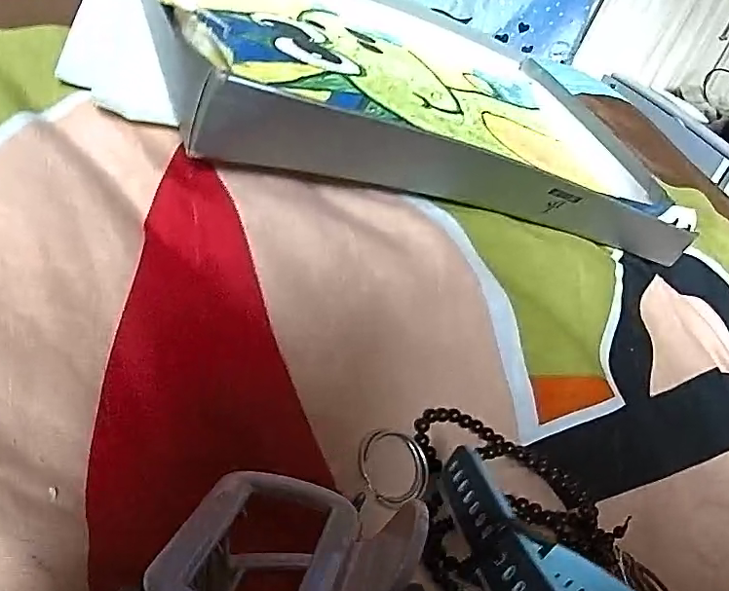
Question: Tell me the distance between point (x=531, y=552) and point (x=562, y=484). Answer in millimetres. Use a full sentence.
Answer: Measured point to point, point (x=531, y=552) and point (x=562, y=484) are 111 mm apart.

Question: Tell me the distance between point (x=575, y=292) and point (x=301, y=243). Answer in millimetres. Use a full sentence.
Answer: Measured point to point, point (x=575, y=292) and point (x=301, y=243) are 151 mm apart.

Question: Tell me the distance between point (x=365, y=361) and point (x=413, y=188). Answer in millimetres. Use a full sentence.
Answer: Measured point to point, point (x=365, y=361) and point (x=413, y=188) are 81 mm apart.

Question: Point (x=562, y=484) and point (x=387, y=555): which one is nearer to the camera? Use a full sentence.
Answer: Of point (x=562, y=484) and point (x=387, y=555), the shallower in depth is point (x=387, y=555).

